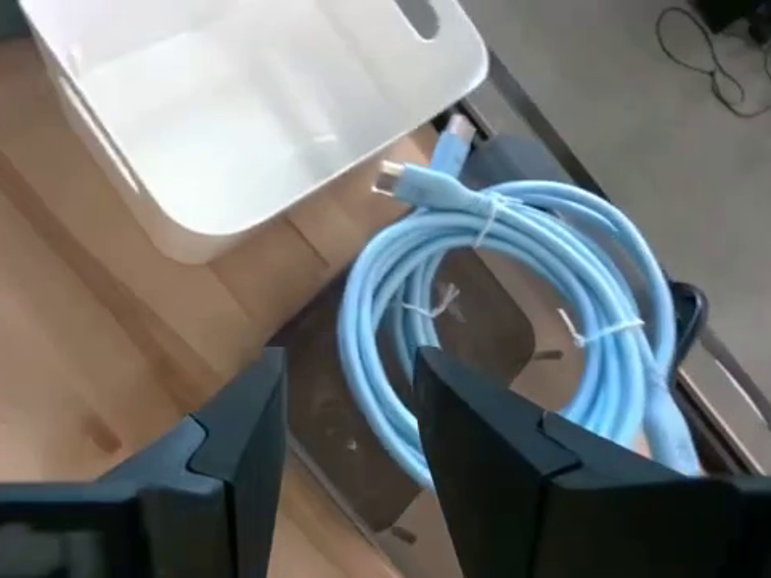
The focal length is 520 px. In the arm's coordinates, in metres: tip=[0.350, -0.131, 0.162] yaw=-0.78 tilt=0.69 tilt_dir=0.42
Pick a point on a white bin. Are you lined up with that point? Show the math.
White bin: pixel (235, 97)
Going straight down, the gripper lands at: (238, 409)
Offset right in the image ≈ -0.010 m
Offset up in the image ≈ 0.180 m
Image right, in the arm's axes = (cos(yaw), sin(yaw)) = (cos(-0.78), sin(-0.78)) = (0.711, -0.703)
Image up, in the arm's axes = (-sin(yaw), cos(yaw)) = (0.703, 0.711)
Move = offset right · image right + offset up · image up = -0.010 · (0.711, -0.703) + 0.180 · (0.703, 0.711) = (0.119, 0.135) m
Goal = tip + move = (0.350, -0.131) + (0.119, 0.135) = (0.469, 0.004) m
Length of the move = √(0.119² + 0.135²) = 0.180 m
Lined up (within 0.02 m)? 0.180 ≥ 0.02, so no
